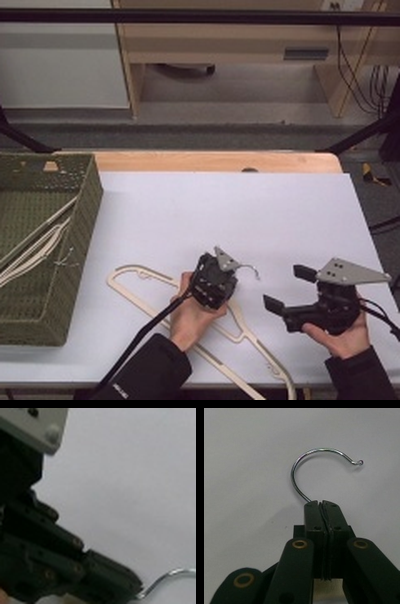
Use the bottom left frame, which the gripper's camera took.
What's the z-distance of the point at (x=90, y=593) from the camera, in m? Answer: It's about 0.224 m away.
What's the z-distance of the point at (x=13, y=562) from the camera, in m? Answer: It's about 0.187 m away.
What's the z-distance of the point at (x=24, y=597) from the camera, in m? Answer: It's about 0.200 m away.
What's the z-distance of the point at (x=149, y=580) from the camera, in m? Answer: It's about 0.252 m away.
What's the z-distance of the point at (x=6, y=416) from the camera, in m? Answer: It's about 0.152 m away.
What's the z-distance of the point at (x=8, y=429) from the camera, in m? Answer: It's about 0.153 m away.
